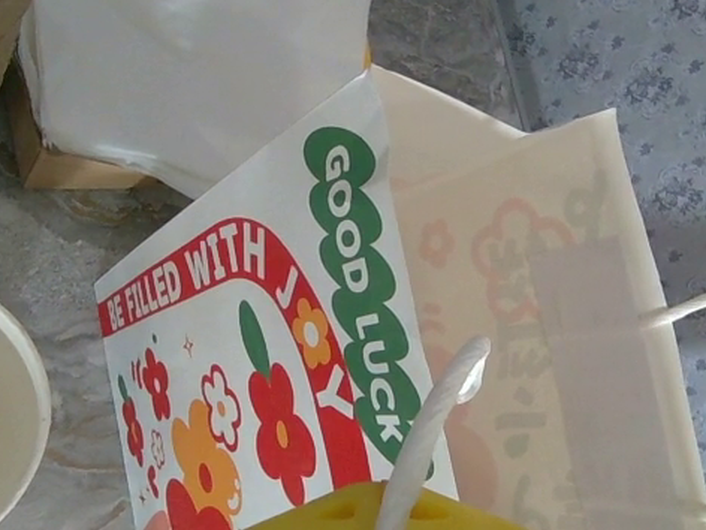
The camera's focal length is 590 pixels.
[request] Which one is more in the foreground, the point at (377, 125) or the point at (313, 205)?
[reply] the point at (377, 125)
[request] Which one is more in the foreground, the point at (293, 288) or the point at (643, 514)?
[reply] the point at (293, 288)
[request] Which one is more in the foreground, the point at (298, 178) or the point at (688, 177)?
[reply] the point at (298, 178)
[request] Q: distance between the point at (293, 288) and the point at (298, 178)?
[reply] 3.1 cm
